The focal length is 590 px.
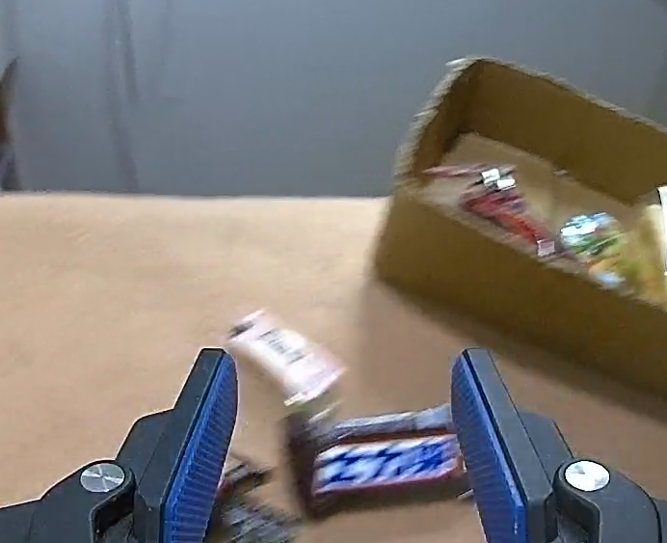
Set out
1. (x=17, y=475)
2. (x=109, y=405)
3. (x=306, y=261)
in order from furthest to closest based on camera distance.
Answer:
(x=306, y=261) > (x=109, y=405) > (x=17, y=475)

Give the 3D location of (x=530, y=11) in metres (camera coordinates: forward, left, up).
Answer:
(0.670, -0.251, 0.326)

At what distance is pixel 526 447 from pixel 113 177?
0.777 metres

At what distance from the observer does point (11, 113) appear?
674 mm

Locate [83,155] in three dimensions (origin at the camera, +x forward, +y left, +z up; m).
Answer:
(0.740, 0.339, 0.150)

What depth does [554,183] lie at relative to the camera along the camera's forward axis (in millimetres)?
378

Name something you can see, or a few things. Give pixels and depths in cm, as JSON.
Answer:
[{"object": "pink packet", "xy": [282, 357], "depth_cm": 24.3}, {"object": "cardboard box", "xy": [559, 317], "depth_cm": 26.0}]

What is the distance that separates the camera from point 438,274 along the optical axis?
27.8cm

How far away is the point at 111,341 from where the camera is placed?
24.7cm

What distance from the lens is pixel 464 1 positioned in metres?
0.651

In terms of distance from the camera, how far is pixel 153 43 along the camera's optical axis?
64.2cm

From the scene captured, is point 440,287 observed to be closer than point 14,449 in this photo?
No

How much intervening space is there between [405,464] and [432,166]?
196 millimetres

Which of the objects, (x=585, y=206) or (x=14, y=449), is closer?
(x=14, y=449)

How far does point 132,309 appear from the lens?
26.1cm

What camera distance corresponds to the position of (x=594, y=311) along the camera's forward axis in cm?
24.7

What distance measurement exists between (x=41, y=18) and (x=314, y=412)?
1.969 ft

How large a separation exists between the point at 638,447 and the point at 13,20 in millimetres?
729
